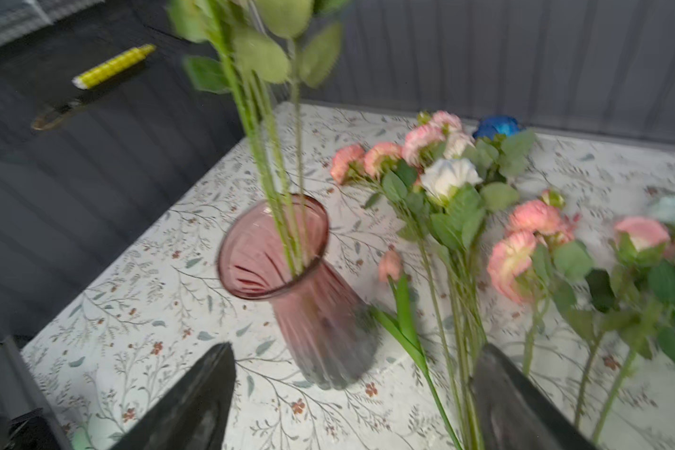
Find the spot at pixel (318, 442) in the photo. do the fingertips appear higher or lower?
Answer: higher
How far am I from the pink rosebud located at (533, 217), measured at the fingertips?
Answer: 0.375 m
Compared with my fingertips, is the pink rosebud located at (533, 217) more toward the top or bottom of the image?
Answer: top
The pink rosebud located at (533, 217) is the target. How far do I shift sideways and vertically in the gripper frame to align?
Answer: right by 0.227 m, down by 0.129 m
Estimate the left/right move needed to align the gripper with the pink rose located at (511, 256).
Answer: right by 0.190 m
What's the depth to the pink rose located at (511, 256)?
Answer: 0.376 m
